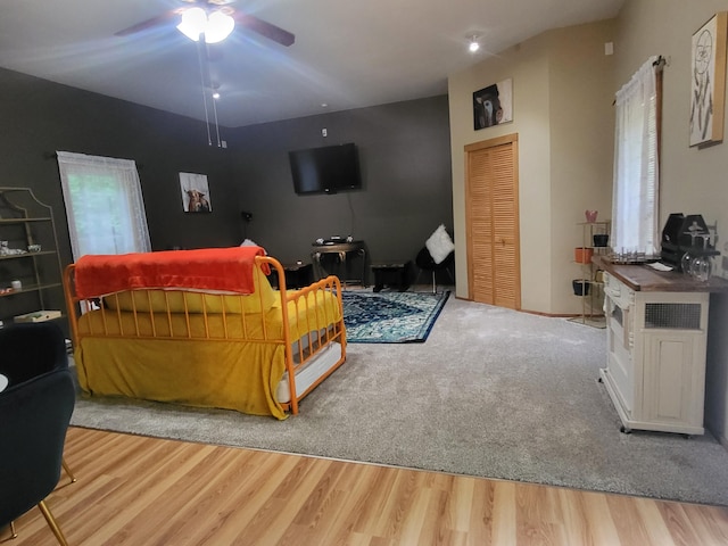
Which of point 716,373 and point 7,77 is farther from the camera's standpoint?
point 7,77

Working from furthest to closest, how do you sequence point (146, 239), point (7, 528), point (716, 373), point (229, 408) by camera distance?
point (146, 239), point (229, 408), point (716, 373), point (7, 528)

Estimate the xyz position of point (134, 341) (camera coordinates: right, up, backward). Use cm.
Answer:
(-161, -48, -287)

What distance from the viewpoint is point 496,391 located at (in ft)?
9.06

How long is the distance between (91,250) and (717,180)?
5.65m

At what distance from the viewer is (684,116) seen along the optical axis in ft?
8.18

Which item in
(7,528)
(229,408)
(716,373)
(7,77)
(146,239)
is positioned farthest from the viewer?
(146,239)

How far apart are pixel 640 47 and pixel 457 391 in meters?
3.00

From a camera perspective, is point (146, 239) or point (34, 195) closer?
point (34, 195)

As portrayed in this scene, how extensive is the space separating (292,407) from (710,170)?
2.73 m

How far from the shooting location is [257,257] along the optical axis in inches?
97.1

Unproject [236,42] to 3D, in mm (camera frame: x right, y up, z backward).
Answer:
(-1193, 2148, -3807)

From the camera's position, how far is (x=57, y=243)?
4.26 m

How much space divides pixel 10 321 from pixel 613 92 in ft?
20.3

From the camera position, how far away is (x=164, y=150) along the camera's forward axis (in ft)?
19.1

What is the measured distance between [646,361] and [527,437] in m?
0.72

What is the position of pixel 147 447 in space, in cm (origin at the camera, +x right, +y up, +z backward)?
(-125, -101, -236)

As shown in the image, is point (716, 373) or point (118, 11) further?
point (118, 11)

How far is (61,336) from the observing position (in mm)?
1837

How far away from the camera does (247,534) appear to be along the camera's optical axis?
168 cm

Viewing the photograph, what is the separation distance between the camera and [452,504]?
1764 mm

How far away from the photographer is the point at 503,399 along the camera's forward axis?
2646mm

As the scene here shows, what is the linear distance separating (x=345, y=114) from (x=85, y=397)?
5.32m
